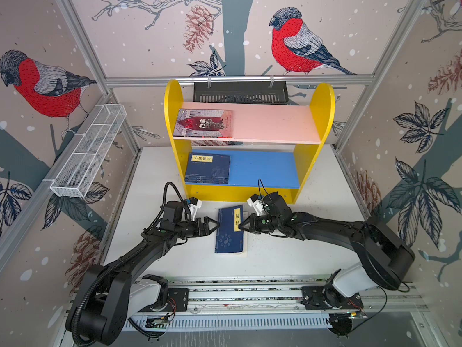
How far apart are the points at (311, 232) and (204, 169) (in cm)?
49.1
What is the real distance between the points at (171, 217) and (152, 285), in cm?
19.7
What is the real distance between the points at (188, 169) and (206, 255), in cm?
35.9
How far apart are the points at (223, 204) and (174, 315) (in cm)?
45.0
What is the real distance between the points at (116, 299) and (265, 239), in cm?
60.8
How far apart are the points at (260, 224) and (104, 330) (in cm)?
51.4
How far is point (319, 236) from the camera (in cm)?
58.1
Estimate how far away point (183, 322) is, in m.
0.709
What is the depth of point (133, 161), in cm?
123.0
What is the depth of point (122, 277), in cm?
43.3
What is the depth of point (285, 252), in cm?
84.7
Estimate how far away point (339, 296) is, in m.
0.639
